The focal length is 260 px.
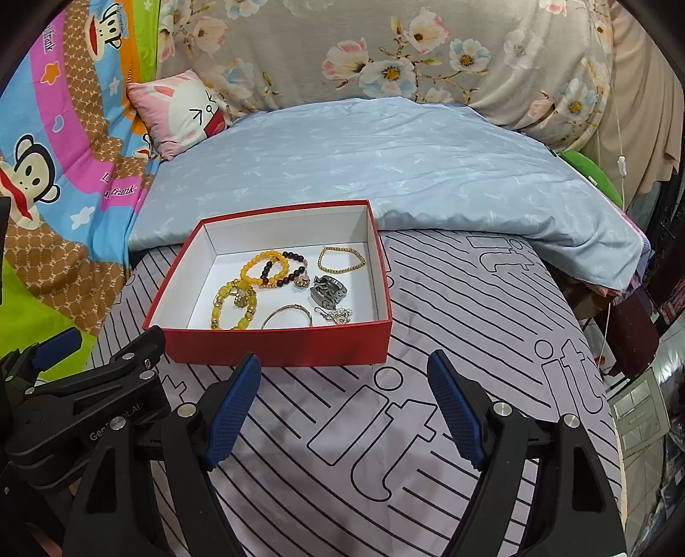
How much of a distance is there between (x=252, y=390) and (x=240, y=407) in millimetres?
15

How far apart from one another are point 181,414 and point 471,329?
0.862ft

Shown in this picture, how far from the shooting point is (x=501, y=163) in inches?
20.14

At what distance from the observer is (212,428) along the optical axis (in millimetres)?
64

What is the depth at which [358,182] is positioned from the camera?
411 mm

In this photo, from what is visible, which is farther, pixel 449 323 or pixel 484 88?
pixel 484 88

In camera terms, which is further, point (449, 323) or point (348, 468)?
point (449, 323)

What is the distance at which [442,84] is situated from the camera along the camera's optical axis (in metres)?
0.768

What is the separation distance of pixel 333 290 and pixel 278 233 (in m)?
0.121

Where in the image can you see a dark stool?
(634,339)

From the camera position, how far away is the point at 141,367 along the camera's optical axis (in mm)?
84

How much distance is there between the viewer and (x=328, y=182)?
0.418m

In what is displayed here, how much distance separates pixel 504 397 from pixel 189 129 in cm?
105.1

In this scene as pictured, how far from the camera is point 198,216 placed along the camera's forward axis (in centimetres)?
37.9

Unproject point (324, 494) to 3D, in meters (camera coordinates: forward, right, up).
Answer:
(0.162, -0.015, -0.161)

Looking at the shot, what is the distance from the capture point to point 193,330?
192 millimetres

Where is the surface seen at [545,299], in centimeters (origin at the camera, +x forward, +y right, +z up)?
(27.0, 25.9, -1.4)

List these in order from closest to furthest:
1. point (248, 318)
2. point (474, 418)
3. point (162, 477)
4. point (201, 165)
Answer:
point (474, 418) → point (162, 477) → point (248, 318) → point (201, 165)
